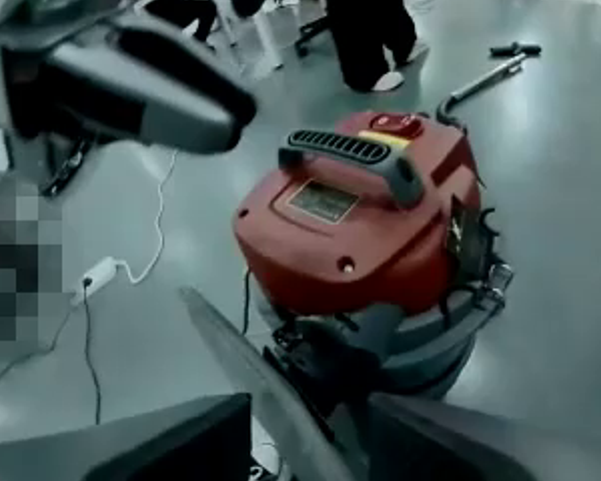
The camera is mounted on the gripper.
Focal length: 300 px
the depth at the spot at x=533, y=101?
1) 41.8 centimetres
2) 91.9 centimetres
2

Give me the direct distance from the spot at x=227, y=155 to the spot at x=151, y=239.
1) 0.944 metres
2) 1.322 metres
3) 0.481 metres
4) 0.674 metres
3

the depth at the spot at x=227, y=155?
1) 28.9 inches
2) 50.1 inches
2

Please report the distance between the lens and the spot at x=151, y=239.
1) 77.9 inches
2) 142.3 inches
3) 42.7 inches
3

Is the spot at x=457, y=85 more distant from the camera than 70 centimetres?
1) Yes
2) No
1

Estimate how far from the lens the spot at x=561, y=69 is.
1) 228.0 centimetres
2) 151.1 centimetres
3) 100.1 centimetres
3

